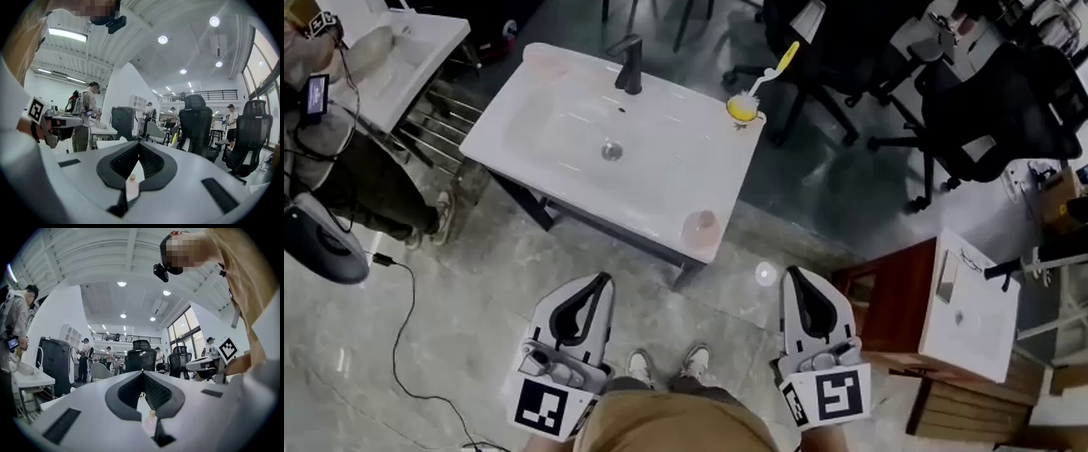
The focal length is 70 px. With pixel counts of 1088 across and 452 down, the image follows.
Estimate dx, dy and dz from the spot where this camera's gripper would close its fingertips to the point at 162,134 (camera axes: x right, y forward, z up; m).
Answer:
(0.429, 1.052, -0.392)

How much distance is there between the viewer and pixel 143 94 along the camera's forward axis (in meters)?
3.645

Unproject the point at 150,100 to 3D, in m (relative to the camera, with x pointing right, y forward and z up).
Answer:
(0.644, 4.028, 0.609)

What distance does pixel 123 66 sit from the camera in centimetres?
188.3

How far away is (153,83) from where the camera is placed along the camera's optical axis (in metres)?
7.009

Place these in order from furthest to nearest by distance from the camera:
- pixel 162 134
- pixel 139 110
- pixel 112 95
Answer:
pixel 139 110
pixel 112 95
pixel 162 134

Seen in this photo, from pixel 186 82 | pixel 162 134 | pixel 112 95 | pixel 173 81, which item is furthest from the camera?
pixel 173 81

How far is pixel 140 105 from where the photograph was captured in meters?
3.359

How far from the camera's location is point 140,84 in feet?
11.491

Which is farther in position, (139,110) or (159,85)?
(159,85)

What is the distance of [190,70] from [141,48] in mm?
5058

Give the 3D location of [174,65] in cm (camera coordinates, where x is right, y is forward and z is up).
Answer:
(270.2, 421.1, 343.9)

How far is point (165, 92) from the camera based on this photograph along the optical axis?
7.058m

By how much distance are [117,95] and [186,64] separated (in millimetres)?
5254

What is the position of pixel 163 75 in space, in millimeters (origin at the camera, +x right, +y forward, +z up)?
(2256, 5613, 3275)

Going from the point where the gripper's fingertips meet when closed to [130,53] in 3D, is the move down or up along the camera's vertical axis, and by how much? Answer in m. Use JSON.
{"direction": "up", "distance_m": 1.478}

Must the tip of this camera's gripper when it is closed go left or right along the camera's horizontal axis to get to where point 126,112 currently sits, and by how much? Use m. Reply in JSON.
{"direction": "left", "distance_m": 0.329}

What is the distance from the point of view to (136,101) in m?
3.189

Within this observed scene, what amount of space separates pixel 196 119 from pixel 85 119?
151.5 cm

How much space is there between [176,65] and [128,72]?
3.897 metres

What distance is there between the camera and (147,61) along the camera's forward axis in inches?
178.69

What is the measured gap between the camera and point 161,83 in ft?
21.326

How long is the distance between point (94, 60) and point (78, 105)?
206.4 cm

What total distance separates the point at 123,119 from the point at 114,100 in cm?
74.4

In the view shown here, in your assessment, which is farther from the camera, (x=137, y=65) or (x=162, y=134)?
(x=137, y=65)

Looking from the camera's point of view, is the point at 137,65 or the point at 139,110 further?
the point at 137,65

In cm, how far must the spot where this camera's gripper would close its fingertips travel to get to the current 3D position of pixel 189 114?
86.1
